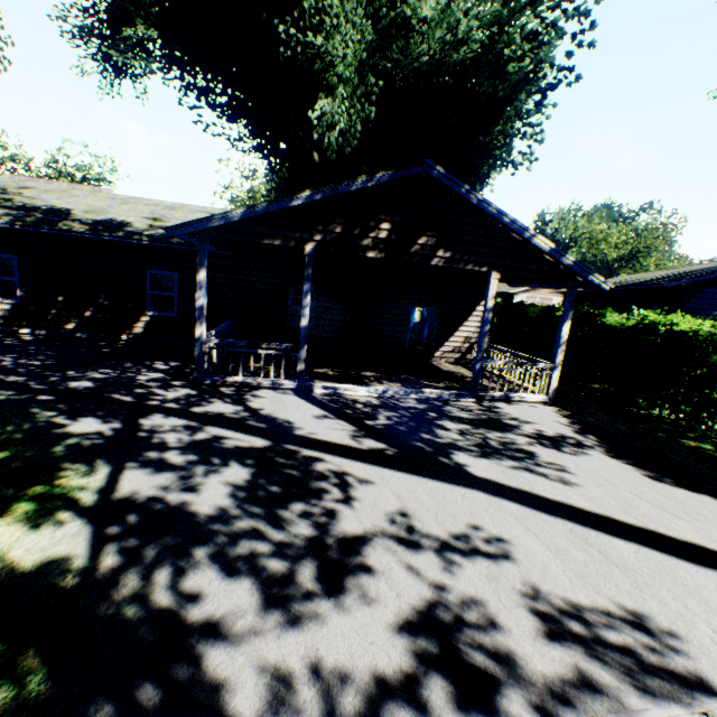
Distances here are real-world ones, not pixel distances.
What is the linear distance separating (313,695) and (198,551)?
1787 mm

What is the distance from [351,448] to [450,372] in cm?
795

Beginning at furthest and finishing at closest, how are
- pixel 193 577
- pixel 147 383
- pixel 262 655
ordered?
pixel 147 383 → pixel 193 577 → pixel 262 655

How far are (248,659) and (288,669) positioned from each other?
1.03ft

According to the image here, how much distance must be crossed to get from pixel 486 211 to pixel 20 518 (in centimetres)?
996

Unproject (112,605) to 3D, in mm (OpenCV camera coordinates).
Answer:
(-2038, 2047, 2971)

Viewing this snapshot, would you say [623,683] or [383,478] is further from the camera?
[383,478]

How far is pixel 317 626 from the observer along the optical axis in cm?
298

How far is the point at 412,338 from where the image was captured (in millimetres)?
22422

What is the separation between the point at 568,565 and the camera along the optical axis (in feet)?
13.2

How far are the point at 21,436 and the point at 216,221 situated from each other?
206 inches

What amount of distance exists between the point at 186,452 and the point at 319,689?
4027 millimetres

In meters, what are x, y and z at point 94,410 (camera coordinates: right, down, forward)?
(-5.00, 0.99, 6.80)

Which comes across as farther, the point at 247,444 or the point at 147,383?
the point at 147,383

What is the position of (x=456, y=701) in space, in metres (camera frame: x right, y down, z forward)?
(0.69, 2.43, 2.53)

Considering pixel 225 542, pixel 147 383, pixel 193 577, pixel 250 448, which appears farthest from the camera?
pixel 147 383

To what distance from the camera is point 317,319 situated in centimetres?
1415

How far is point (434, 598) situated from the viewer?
338 cm

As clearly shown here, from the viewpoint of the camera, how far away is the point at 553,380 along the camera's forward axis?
35.2 feet

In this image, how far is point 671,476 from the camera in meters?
6.64

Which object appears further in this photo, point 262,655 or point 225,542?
point 225,542

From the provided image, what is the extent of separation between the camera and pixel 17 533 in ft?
11.9

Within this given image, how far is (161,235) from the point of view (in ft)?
39.5
